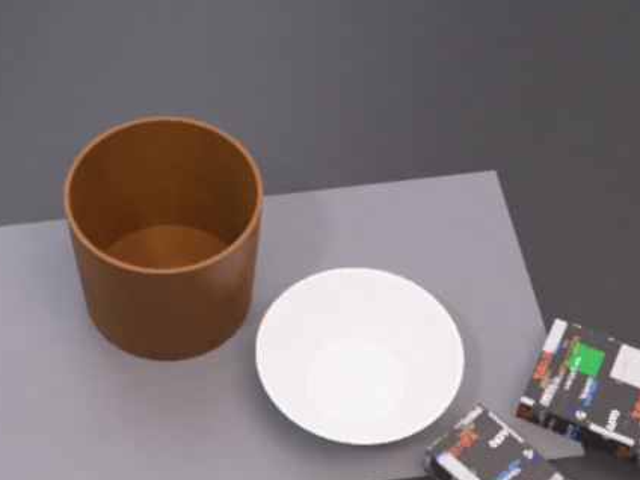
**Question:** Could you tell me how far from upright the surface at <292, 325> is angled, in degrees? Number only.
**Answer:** 42

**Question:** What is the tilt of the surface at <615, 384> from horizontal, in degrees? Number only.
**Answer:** 0

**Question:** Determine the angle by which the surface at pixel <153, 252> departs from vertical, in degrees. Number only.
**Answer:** 90

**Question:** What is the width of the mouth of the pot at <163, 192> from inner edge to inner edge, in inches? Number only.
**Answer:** 5.1

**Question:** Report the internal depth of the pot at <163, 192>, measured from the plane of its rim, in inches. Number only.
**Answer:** 4.6

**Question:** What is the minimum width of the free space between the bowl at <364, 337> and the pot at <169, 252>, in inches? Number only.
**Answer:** 0.8

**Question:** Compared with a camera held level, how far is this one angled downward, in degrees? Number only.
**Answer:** 53

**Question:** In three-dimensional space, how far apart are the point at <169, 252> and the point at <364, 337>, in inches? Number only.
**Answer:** 6.5

